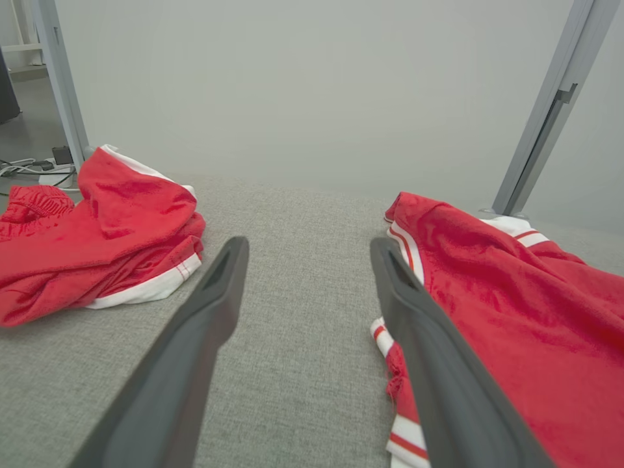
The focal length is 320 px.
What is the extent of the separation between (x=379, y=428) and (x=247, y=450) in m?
0.067

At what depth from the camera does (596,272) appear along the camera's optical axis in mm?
236

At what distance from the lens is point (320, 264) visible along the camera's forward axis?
10.70 inches

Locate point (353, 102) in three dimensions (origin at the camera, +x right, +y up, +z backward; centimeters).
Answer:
(8.2, 25.7, -61.8)

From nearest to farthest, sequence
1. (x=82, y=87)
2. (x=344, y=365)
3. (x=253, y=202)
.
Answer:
(x=344, y=365) < (x=253, y=202) < (x=82, y=87)

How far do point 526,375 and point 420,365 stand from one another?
0.167 meters

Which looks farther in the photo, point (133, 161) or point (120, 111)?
point (120, 111)

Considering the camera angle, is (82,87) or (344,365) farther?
(82,87)

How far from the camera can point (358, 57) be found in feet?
1.888

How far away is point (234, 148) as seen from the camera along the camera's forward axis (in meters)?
0.725

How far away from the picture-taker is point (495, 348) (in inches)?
7.80

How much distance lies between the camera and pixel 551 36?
0.497 meters

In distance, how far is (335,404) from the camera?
0.174 m

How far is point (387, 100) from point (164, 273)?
1.749ft

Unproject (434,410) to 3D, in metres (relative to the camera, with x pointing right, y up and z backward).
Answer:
(0.023, -0.034, -0.060)

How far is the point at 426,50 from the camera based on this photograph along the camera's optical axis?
54.7 centimetres

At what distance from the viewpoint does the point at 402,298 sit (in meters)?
0.079

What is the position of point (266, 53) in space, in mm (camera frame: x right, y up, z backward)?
(-87, 347, -605)

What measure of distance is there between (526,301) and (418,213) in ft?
0.331

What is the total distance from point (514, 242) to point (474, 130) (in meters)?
0.431

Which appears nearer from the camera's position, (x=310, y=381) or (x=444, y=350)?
(x=444, y=350)

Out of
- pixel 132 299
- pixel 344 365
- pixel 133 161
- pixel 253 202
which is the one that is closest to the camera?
pixel 344 365

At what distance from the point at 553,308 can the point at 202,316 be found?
24.4 cm
